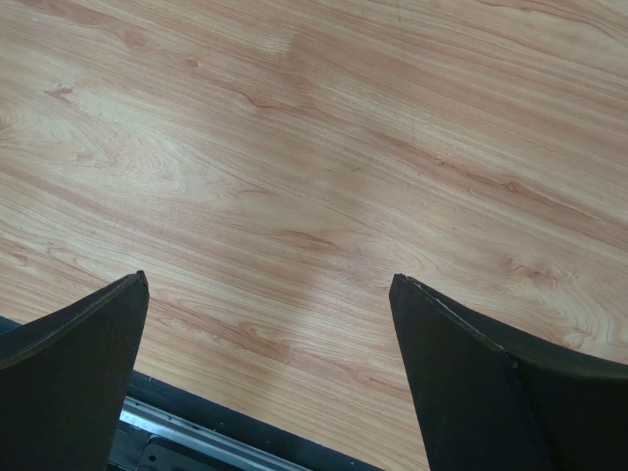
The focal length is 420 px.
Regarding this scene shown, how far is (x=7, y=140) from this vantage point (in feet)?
1.06

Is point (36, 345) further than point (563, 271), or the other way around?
point (563, 271)

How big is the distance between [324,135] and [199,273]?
0.15 metres

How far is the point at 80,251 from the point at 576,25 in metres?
0.42

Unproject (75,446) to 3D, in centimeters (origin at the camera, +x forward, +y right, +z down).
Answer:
(9.0, -5.4, 4.8)

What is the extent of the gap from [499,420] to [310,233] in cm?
26.4

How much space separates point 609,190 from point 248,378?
0.32 metres

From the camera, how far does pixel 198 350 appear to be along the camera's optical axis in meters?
0.35

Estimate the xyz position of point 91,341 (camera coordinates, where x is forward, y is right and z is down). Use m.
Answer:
(0.098, -0.055, 0.026)

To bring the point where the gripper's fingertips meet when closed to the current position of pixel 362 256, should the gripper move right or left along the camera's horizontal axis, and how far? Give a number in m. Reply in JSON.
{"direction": "right", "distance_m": 0.054}

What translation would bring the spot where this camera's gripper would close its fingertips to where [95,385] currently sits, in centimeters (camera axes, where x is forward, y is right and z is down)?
(-4.8, -3.8, 2.1)

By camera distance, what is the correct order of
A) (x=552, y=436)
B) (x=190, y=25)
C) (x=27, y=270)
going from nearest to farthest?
(x=552, y=436) < (x=190, y=25) < (x=27, y=270)

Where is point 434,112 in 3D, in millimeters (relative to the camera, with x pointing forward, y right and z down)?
(328, 89, -93)

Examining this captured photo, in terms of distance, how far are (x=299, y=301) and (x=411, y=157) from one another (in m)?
0.14

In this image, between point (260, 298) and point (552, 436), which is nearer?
point (552, 436)

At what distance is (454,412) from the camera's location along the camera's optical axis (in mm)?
101

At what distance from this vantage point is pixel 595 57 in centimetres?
32.4

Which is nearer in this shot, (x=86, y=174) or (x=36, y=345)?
(x=36, y=345)

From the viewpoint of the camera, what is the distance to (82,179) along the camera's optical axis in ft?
1.08

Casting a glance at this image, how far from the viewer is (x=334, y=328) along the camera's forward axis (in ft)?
1.15

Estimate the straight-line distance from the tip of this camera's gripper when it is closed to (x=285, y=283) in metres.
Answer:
0.20

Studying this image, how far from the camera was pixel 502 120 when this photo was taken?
330mm

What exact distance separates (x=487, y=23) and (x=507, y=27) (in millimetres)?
15

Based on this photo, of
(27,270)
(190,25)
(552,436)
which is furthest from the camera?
(27,270)

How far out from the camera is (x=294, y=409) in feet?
1.19

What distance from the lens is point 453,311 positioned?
108 mm

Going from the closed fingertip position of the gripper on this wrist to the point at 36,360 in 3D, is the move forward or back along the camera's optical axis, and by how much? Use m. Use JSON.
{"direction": "back", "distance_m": 0.074}
